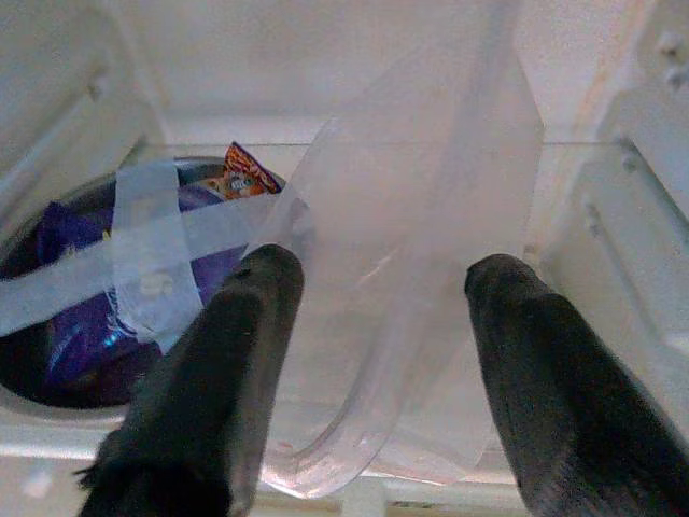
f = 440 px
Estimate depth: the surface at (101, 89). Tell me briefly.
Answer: Its depth is about 32.0 centimetres.
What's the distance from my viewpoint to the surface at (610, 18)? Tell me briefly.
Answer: The surface at (610, 18) sits about 27.7 centimetres away.
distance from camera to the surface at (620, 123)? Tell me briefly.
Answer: The surface at (620, 123) sits about 30.2 centimetres away.
